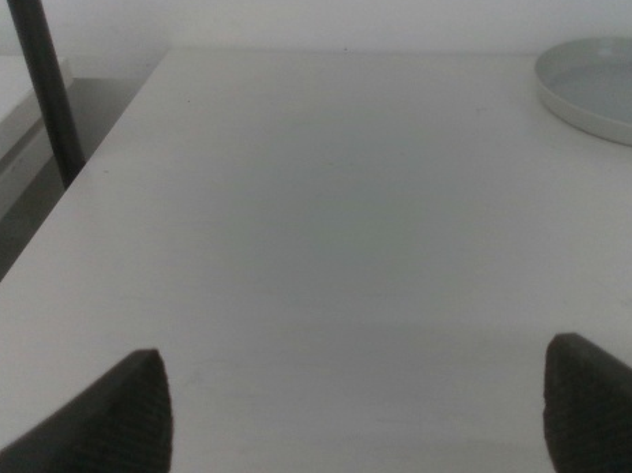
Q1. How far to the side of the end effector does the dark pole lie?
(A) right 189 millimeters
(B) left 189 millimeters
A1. B

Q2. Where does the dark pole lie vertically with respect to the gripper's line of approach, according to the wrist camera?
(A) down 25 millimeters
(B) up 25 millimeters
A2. B

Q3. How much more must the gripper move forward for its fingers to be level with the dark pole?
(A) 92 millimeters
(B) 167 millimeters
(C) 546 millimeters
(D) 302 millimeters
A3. D

